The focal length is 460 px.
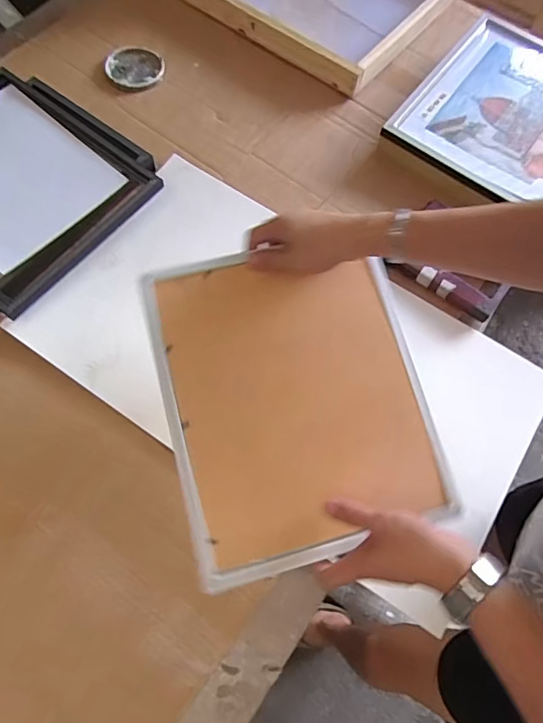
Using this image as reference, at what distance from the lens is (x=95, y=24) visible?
809mm

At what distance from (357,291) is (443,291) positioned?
18.5 cm

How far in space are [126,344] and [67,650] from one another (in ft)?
1.10

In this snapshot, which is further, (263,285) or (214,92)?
(214,92)

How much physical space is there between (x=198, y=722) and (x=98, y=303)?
1.559 ft

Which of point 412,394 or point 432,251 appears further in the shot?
point 412,394

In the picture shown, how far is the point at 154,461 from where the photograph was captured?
0.54 metres

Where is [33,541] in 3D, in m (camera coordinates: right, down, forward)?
(-0.263, 0.199, 0.514)

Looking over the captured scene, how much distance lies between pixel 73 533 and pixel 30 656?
0.400ft

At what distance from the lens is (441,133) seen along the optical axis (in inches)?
27.51

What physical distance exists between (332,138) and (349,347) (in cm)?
40.6

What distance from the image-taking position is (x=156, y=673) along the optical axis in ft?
1.56

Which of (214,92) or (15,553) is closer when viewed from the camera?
(15,553)

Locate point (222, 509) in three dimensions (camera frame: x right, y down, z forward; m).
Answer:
(-0.048, 0.147, 0.461)

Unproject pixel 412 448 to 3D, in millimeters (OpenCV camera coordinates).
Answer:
(149, 93, 492)

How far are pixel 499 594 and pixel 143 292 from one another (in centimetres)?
42.5

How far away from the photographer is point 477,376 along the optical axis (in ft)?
2.00

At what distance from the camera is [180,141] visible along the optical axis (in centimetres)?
71.5

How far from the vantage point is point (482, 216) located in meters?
0.41

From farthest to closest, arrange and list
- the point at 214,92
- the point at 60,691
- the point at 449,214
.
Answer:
the point at 214,92
the point at 60,691
the point at 449,214

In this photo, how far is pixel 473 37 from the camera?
0.78 m

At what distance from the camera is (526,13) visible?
133.2 centimetres

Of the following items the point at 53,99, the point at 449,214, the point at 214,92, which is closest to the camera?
the point at 449,214
